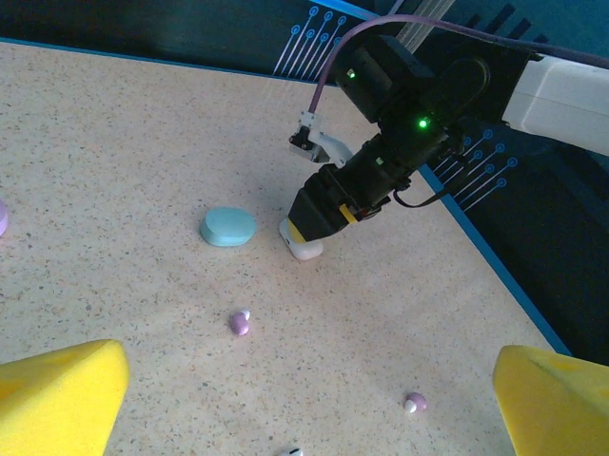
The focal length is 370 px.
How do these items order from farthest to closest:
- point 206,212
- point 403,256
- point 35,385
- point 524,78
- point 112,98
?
point 403,256 > point 112,98 > point 206,212 > point 524,78 > point 35,385

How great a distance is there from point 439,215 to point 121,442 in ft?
2.005

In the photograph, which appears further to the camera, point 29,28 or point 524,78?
point 29,28

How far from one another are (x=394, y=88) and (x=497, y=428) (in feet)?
1.411

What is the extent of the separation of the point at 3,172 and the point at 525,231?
0.787 m

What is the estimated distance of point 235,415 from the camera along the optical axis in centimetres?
31.8

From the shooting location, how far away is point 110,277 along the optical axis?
33.2cm

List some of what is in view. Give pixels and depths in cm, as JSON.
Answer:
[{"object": "white case", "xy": [305, 248], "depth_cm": 44.5}, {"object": "purple earbuds", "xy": [239, 322], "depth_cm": 35.8}]

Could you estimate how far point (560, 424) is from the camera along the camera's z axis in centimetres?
7.0

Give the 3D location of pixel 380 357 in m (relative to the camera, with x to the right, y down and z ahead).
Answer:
(0.089, 0.153, 0.433)

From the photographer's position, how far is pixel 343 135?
0.695 m

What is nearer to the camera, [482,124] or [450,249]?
[450,249]

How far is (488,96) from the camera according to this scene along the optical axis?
0.299m

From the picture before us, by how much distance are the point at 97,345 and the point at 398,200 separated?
1.214 ft

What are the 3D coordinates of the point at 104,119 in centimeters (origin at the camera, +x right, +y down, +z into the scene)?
(-23.6, -12.8, 43.4)

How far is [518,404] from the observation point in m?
0.082

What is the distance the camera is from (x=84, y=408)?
0.077 meters

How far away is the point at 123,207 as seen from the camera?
1.246 feet
